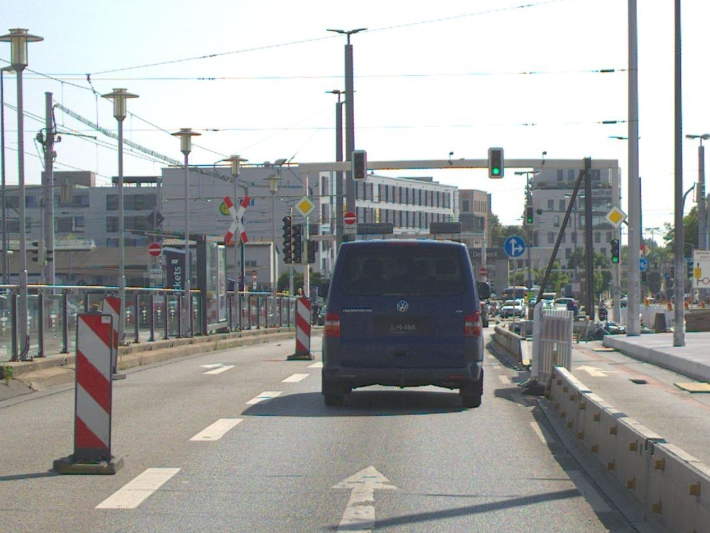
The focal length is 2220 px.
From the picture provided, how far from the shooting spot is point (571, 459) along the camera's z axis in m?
18.5

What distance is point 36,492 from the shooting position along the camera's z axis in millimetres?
15400

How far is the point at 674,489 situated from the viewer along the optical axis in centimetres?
1277

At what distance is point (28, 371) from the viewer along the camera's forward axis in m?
27.8

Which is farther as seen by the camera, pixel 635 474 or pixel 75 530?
pixel 635 474

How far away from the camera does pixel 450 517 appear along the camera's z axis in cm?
1406

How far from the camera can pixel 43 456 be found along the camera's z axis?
17.9 meters

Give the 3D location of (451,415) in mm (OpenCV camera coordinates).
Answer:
(1054, 1620, 24236)

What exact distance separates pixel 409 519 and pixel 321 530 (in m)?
0.85

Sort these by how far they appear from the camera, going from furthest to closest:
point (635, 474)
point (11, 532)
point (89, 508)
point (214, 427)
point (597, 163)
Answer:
point (597, 163) → point (214, 427) → point (635, 474) → point (89, 508) → point (11, 532)

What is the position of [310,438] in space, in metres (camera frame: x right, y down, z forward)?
(-0.41, 1.58, 20.43)

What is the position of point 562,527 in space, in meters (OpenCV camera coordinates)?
(1.27, 1.58, 13.50)

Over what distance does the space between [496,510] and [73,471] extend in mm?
3971

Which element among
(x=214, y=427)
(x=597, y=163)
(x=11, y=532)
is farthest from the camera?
(x=597, y=163)

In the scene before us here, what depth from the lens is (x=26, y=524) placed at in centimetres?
1342

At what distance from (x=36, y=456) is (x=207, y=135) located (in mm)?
30498

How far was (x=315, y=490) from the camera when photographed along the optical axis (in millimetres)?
15682

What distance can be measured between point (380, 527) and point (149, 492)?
2556 millimetres

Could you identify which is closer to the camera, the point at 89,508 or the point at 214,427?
the point at 89,508

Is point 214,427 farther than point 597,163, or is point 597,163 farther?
point 597,163

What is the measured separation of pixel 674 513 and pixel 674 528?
16 centimetres

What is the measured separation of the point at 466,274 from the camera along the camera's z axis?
24734mm

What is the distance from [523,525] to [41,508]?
321 cm
